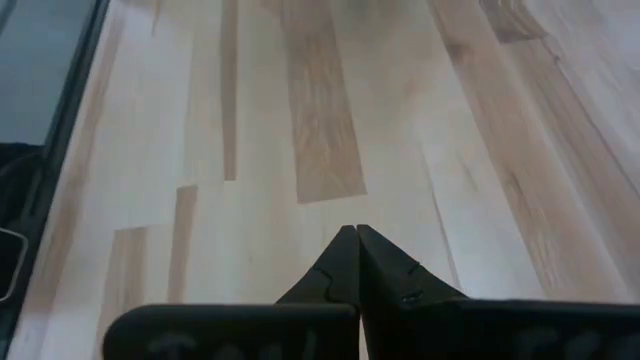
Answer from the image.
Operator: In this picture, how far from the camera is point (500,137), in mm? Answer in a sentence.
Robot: I'd say 224 millimeters.
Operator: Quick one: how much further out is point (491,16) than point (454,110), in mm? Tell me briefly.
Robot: Approximately 39 millimeters.
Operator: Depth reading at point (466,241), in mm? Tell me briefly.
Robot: 195 millimeters.
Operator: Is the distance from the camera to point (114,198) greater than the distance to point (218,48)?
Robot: no
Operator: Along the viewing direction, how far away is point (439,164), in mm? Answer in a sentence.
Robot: The camera is 219 millimeters from point (439,164).
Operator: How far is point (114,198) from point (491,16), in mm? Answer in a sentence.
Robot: I get 338 millimeters.
